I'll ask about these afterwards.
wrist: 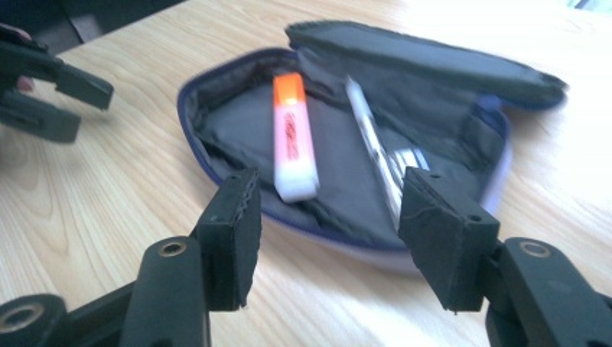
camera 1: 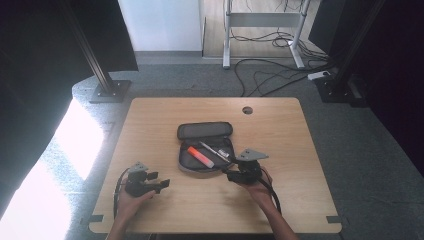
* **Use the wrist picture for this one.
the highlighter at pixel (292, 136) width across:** 24 millimetres
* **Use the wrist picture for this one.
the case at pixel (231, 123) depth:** 245 millimetres
